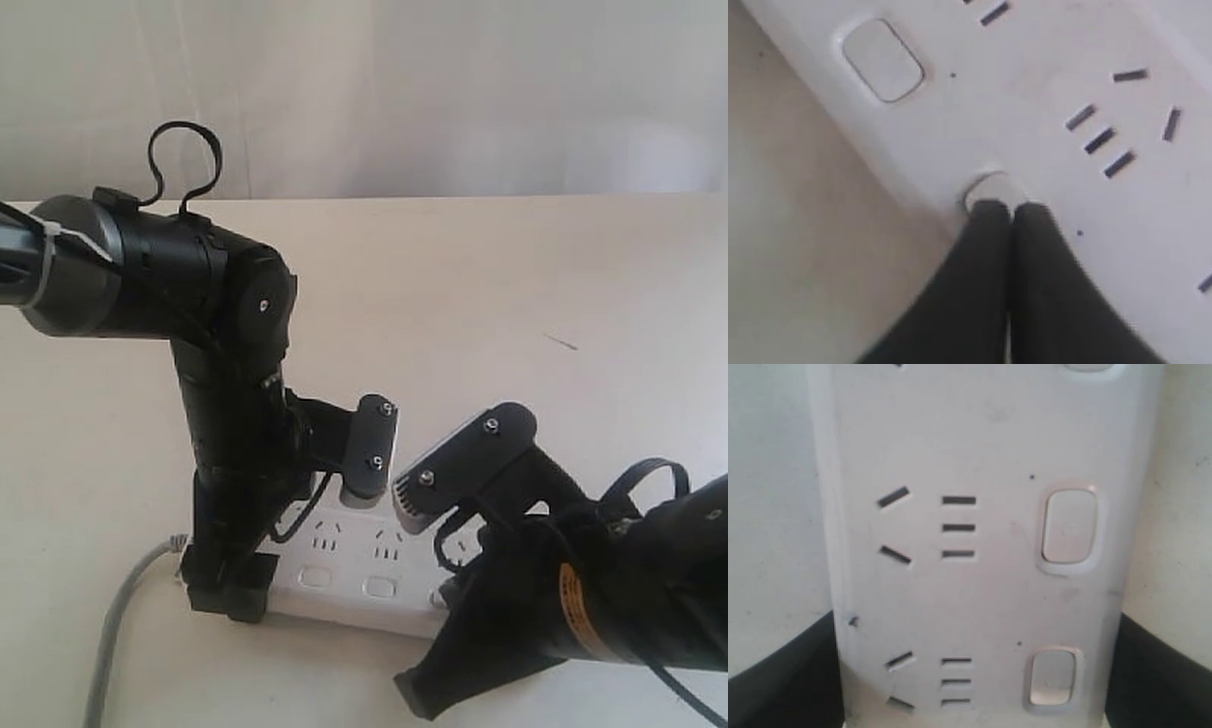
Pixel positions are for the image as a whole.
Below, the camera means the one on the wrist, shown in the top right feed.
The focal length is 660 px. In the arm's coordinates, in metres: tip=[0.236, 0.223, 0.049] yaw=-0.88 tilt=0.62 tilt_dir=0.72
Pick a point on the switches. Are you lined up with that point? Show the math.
Switches: at (885, 61)
Spot straight below the gripper: (1014, 286)
Gap right in the image ≈ -0.028 m
Gap up in the image ≈ 0.046 m
Image right, in the arm's axes = (cos(yaw), sin(yaw)) = (cos(-0.88), sin(-0.88)) = (0.637, -0.771)
Image up, in the arm's axes = (-sin(yaw), cos(yaw)) = (0.771, 0.637)
Move = gap right * image right + gap up * image up = -0.028 * (0.637, -0.771) + 0.046 * (0.771, 0.637) = (0.018, 0.051) m
New position = tip + move = (0.236, 0.223) + (0.018, 0.051) = (0.254, 0.274) m
Length of the move = sqrt(0.018^2 + 0.051^2) = 0.054 m
Lined up (within 0.02 m)? 0.054 >= 0.02, so no
